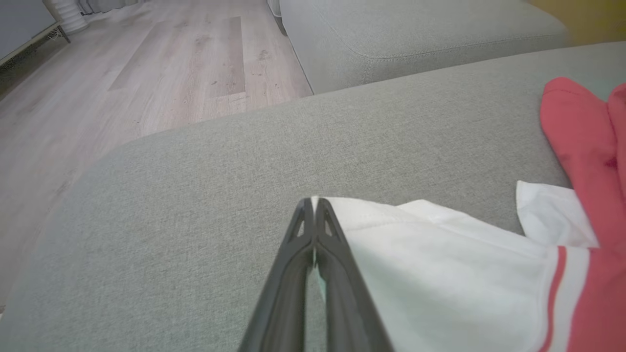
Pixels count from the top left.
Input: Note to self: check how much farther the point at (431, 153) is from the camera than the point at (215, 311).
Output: 6.2 cm
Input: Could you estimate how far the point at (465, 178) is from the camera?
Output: 19.1 cm
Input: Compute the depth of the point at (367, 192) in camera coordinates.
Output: 19.3 cm
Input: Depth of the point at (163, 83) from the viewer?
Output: 118.6 cm
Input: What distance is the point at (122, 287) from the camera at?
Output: 17.0 cm
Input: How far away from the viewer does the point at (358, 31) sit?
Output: 50.9 cm
